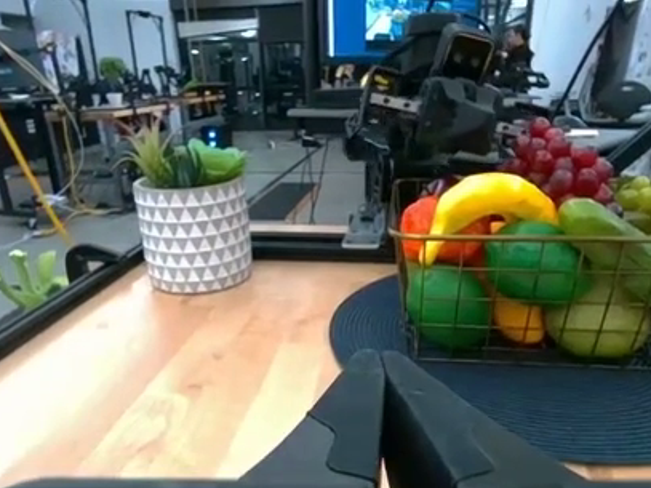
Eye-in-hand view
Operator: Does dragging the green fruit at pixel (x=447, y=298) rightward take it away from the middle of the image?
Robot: yes
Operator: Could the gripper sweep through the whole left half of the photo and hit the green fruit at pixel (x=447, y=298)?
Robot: no
